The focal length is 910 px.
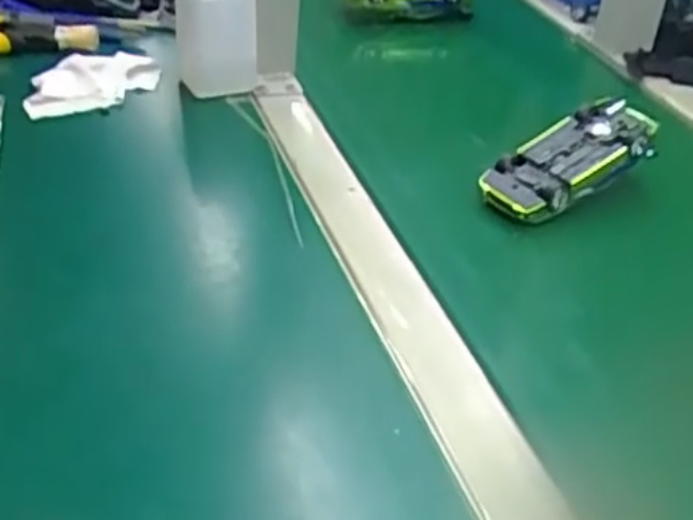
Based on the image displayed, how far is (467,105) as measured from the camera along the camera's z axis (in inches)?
39.42

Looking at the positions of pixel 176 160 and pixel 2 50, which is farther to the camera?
pixel 2 50

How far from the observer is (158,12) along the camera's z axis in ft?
2.78

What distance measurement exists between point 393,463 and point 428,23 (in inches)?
22.87

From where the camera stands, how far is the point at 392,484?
41.3 cm

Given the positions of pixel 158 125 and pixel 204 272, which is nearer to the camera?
pixel 204 272

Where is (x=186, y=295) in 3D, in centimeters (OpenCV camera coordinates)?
(-9.6, 2.1, 54.5)

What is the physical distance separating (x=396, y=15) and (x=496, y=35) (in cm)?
10.3

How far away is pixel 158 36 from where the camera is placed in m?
0.82

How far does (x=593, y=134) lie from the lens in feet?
2.03

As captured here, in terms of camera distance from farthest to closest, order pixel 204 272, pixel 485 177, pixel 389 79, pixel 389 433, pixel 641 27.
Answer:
pixel 389 79 → pixel 641 27 → pixel 485 177 → pixel 204 272 → pixel 389 433

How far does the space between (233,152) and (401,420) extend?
30.2 cm

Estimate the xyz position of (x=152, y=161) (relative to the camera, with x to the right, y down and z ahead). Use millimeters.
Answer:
(-141, -72, 657)

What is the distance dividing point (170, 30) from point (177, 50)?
0.207 ft

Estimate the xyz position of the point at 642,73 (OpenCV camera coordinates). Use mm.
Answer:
(263, -166, 820)

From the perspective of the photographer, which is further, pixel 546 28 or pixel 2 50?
pixel 546 28

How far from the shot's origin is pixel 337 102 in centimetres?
103.0

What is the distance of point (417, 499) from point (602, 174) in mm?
312

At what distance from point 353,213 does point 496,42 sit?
399 millimetres

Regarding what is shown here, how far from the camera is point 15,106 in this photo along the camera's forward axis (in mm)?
681

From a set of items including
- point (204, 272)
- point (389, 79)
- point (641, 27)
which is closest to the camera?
point (204, 272)

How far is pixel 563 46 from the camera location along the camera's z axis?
0.92 metres

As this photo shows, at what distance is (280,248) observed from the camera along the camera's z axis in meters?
0.57
